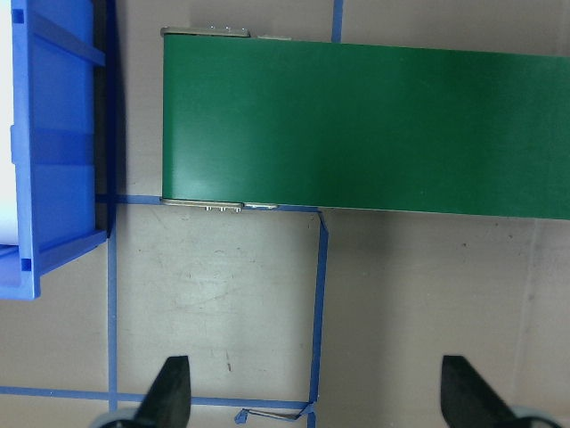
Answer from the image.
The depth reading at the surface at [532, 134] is 38.4 cm.
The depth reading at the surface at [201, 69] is 37.5 cm.
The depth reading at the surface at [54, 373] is 48.7 cm.
